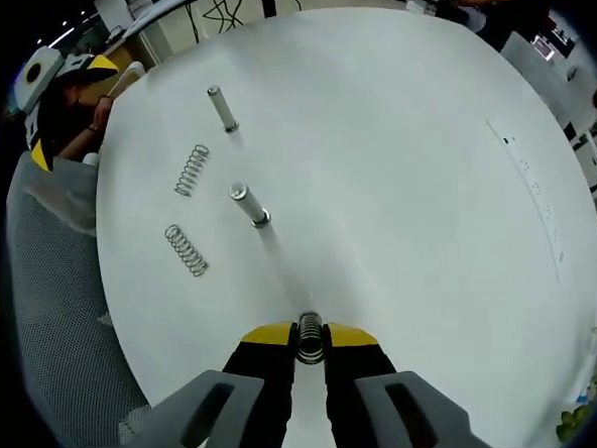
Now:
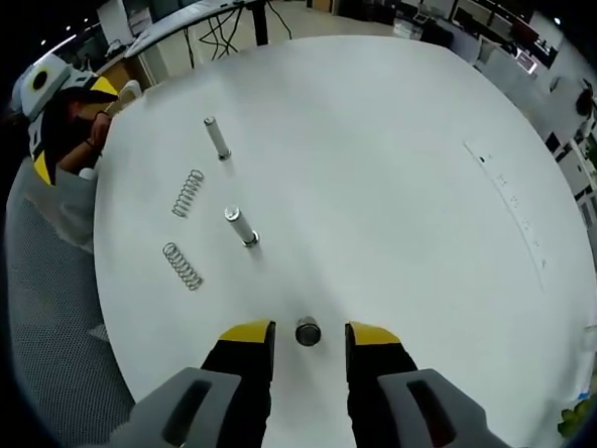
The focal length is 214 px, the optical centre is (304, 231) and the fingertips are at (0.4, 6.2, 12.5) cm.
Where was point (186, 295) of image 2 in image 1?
[190, 281]
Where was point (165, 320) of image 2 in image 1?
[170, 309]
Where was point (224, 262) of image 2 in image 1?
[231, 245]
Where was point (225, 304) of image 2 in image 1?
[233, 291]
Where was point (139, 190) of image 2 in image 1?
[142, 170]
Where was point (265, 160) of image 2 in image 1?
[276, 132]
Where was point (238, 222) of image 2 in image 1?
[246, 200]
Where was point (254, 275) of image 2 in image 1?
[265, 259]
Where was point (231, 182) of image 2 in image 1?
[238, 155]
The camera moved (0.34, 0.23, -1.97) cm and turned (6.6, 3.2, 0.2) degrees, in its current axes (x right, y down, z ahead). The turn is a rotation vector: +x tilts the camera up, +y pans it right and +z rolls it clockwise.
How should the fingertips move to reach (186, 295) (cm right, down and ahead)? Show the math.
Match in image 1: (190, 281)
Lens distortion: too large to triangulate
Estimated depth ≈ 17.4 cm
Right of the camera ≈ -11.2 cm
Down from the camera ≈ 6.1 cm
Offset = (right, down, depth) - fingertips = (-11.2, 6.1, 17.4) - (0.4, 6.2, 12.5) = (-11.6, -0.1, 4.9) cm
If I closed now, would that point be between the fingertips? no
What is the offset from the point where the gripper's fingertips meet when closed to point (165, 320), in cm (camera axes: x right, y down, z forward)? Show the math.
Match in image 1: (170, 309)
Lens distortion: too large to triangulate
Estimated depth ≈ 16.4 cm
Right of the camera ≈ -13.6 cm
Down from the camera ≈ 8.8 cm
Offset = (right, down, depth) - fingertips = (-13.6, 8.8, 16.4) - (0.4, 6.2, 12.5) = (-14.0, 2.6, 3.9) cm
If I closed now, would that point be between the fingertips? no
